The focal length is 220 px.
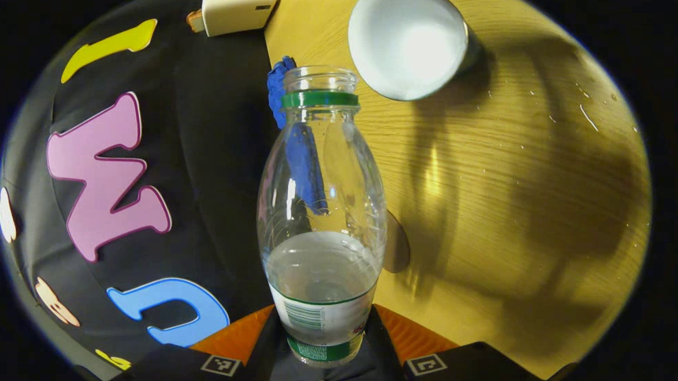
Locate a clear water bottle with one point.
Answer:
(321, 191)

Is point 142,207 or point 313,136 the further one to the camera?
point 142,207

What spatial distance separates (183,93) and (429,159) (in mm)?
519

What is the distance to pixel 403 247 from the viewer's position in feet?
0.724

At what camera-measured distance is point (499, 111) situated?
0.087 metres

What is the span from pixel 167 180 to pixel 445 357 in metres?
0.544

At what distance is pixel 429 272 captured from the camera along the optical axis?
190 millimetres

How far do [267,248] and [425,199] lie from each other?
0.136 m

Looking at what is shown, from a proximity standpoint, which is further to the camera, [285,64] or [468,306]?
[285,64]

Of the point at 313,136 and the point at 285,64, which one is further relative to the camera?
the point at 285,64

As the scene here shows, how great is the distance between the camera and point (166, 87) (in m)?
0.331

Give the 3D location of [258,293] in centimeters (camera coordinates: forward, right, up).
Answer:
(54.9, -23.4, -33.5)

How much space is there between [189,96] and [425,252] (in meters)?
0.553

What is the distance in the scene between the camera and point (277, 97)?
382mm

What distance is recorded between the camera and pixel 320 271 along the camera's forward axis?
0.078 metres

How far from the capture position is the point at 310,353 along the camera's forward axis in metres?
0.097

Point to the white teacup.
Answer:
(408,40)

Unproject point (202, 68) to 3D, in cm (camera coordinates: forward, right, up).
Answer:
(37.1, -31.3, 34.1)

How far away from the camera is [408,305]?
0.241 meters
